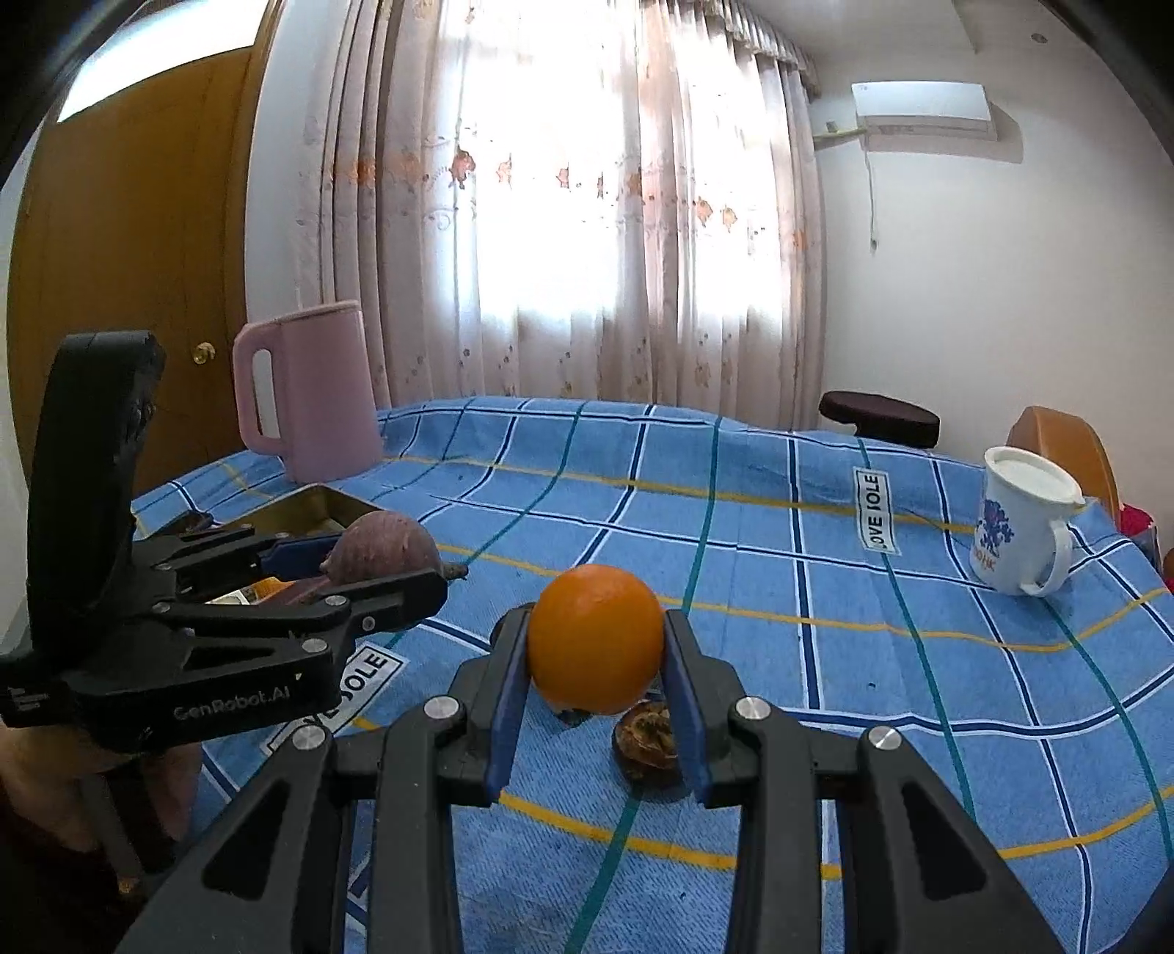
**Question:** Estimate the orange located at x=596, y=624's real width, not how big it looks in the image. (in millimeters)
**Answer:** 33 mm wide.

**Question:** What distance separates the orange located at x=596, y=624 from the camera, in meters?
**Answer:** Approximately 0.102 m.

